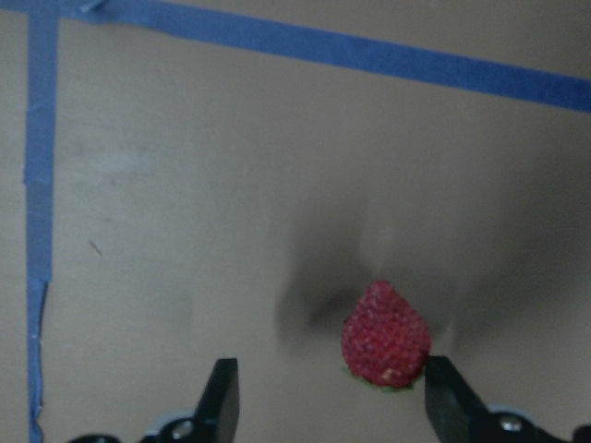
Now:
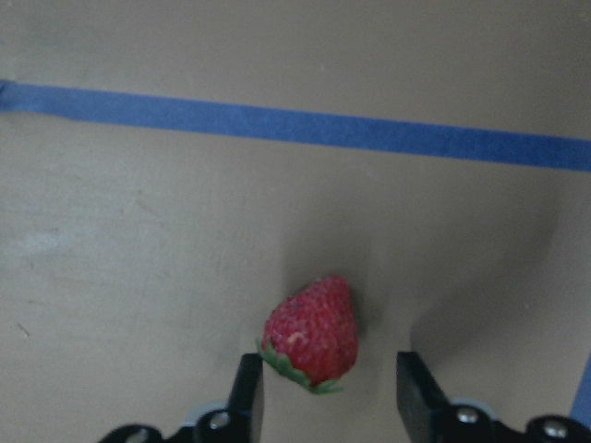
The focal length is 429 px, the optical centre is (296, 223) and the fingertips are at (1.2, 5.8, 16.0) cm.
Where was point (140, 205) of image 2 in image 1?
[232, 129]
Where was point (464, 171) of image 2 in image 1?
[557, 119]
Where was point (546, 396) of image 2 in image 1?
out of view
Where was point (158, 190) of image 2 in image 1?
[252, 115]
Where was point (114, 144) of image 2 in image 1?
[216, 65]
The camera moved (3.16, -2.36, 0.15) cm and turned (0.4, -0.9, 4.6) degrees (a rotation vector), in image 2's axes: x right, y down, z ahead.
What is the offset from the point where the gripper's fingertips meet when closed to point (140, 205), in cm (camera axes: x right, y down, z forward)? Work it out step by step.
In image 1: (232, 129)
Lens distortion: small
With the camera's turn undone = (232, 129) rotated by (-0.4, 0.9, -4.6) degrees = (232, 137)
Disparity in x = 232 − 140 = 92 px
Pixels from centre = 232 − 296 = -64 px
Depth = (focal length × move right − pixels from centre × move ahead) / disparity = (429 × 3.16 − (-64) × 0.15) / 92 = (1355.64 − (-9.6)) / 92 = 1365.24 / 92 = 14.8 cm
Right of the camera = (x − centre x) × depth / focal length = (140 − 296) × 14.8 / 429 = -5.4 cm
Down from the camera = (y − centre y) × depth / focal length = (205 − 223) × 14.8 / 429 = -0.6 cm
From the fingertips = (right, down, depth) − fingertips = (-5.4, -0.6, 14.8) − (1.2, 5.8, 16.0) = (-6.6, -6.4, -1.2) cm
Between the fingers? no
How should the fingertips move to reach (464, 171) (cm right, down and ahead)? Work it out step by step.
In image 1: (557, 119)
Lens distortion: small
With the camera's turn undone = (557, 119) rotated by (-0.4, 0.9, -4.6) degrees = (557, 100)
Disparity in x = 557 − 464 = 93 px
Pixels from centre = 557 − 296 = 261 px
Depth = (focal length × move right − pixels from centre × move ahead) / disparity = (429 × 3.16 − 261 × 0.15) / 93 = (1355.64 − 39.15) / 93 = 1316.49 / 93 = 14.2 cm
Right of the camera = (x − centre x) × depth / focal length = (464 − 296) × 14.2 / 429 = 5.6 cm
Down from the camera = (y − centre y) × depth / focal length = (171 − 223) × 14.2 / 429 = -1.7 cm
From the fingertips = (right, down, depth) − fingertips = (5.6, -1.7, 14.2) − (1.2, 5.8, 16.0) = (4.4, -7.5, -1.8) cm
Between the fingers? no
